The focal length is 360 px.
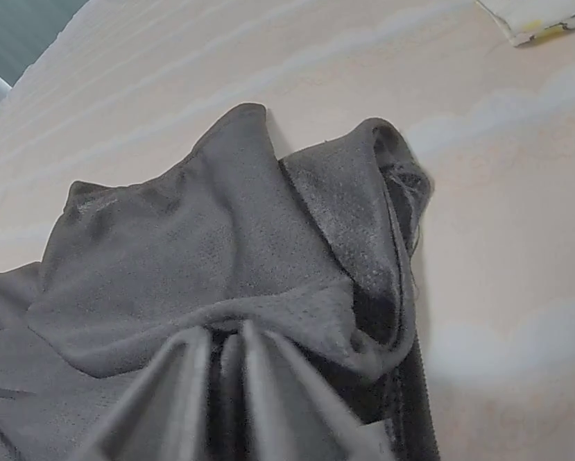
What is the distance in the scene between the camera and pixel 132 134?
256mm

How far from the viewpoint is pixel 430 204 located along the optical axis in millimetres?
122

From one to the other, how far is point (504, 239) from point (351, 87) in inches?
3.84

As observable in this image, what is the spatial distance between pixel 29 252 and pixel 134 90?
0.580 feet

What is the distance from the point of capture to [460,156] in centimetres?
12.3

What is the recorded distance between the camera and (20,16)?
4.665ft

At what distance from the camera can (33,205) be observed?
0.292m

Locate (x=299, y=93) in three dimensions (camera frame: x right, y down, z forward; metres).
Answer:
(0.008, -0.070, 0.179)

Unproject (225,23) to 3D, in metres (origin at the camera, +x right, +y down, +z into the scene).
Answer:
(-0.049, -0.176, 0.272)

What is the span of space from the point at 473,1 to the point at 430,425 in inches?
6.89

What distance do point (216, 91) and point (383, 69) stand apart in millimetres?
114

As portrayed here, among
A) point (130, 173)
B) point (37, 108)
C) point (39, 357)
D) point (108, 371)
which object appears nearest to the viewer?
point (108, 371)

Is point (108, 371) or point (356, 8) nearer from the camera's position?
point (108, 371)

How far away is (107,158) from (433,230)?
242 mm

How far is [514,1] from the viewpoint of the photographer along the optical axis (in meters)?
0.121

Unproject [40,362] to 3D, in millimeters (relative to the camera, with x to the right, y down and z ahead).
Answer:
(-125, 77, 163)

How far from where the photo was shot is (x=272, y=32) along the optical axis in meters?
0.226

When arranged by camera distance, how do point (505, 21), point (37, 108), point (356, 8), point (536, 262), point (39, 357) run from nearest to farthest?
point (536, 262), point (505, 21), point (39, 357), point (356, 8), point (37, 108)

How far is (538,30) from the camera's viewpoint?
115 millimetres

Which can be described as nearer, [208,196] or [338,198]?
[338,198]

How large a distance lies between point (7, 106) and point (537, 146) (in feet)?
3.534

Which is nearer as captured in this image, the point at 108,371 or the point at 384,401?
the point at 384,401

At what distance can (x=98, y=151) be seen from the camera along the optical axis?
10.79 inches
